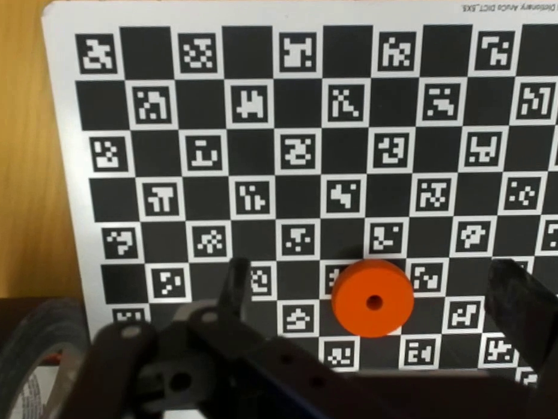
how far is the spot at pixel x=120, y=279 from the orange circle at x=372, y=299 in real life
Roughly is fine.
approximately 0.12 metres
Distance from camera to the orange circle at x=372, y=299: does it exceed 0.4 metres? (yes/no)
no
What's the distance from my viewpoint to the spot at pixel x=339, y=305? Roughly is fine.
approximately 0.20 metres
